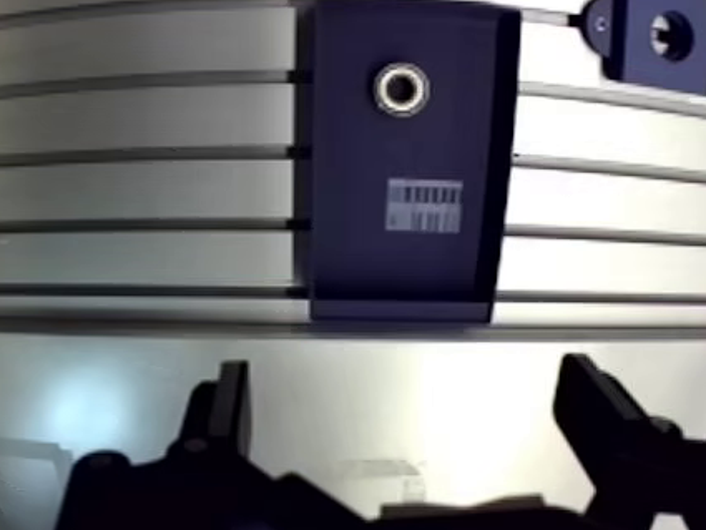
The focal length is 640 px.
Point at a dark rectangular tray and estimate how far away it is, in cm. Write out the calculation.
Location: (407, 248)
Endpoints: (296, 157), (510, 164)
Size in the image = sqrt((510 - 296)^2 + (164 - 157)^2) = 214 px
True size: about 14.0 cm
Depth = focal length * true size / size in the image = 640 * 14.0 / 214 = 41.9 cm
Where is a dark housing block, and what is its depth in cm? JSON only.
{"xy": [658, 35], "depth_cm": 36.3}
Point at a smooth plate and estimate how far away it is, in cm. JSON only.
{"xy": [308, 381], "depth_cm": 46.8}
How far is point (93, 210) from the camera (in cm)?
42.9
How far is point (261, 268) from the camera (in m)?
0.444
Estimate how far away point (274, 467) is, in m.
0.502
